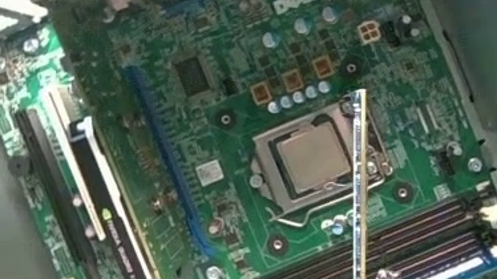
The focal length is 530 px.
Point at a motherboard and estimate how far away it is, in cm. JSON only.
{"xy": [177, 138], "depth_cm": 29.5}
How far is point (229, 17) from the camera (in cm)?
29.5
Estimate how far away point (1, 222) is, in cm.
27.2
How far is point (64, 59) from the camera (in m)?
0.223
